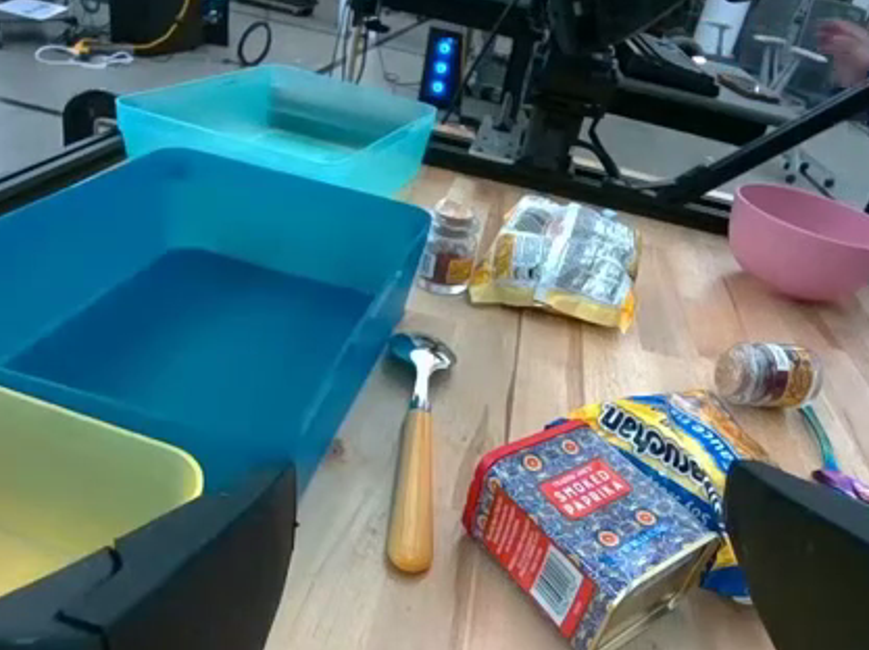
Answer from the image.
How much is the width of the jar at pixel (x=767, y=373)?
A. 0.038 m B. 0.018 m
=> A
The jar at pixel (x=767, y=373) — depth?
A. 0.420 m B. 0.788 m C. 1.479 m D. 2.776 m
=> A
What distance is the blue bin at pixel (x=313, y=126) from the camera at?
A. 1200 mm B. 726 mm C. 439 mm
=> B
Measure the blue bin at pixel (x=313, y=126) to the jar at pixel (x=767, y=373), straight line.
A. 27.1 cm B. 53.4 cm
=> B
